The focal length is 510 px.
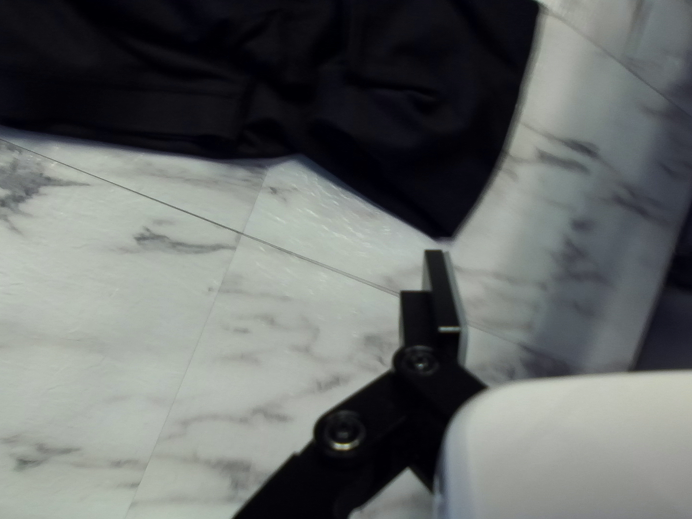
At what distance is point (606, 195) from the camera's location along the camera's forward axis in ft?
1.74

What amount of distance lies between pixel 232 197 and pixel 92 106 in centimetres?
10.8

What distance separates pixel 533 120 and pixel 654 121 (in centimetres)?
16.8

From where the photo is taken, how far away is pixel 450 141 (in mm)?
397

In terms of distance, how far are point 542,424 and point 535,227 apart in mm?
466

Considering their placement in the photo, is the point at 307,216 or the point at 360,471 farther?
the point at 307,216

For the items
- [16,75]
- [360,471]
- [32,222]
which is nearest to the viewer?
[360,471]

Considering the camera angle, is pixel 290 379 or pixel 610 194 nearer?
pixel 290 379

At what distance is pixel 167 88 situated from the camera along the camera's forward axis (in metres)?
0.36

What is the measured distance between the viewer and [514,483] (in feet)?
0.20

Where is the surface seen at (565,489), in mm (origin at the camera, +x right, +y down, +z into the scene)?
(27, 28, 60)

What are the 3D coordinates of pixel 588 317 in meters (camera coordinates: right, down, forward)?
(0.264, 0.064, 0.536)

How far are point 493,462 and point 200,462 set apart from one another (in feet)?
1.28

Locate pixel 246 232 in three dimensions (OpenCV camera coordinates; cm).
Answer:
(-7.7, -2.1, 40.2)

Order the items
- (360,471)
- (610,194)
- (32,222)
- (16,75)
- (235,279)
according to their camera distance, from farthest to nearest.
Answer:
(610,194), (235,279), (32,222), (16,75), (360,471)

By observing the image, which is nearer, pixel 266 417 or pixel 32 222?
pixel 32 222

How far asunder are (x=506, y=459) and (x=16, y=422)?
1.295 ft

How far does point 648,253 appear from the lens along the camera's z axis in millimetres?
559

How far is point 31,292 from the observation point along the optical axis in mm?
358

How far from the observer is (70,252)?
1.192 ft

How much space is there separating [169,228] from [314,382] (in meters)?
0.17

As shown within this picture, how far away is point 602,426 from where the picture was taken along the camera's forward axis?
67mm

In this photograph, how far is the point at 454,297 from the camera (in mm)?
118
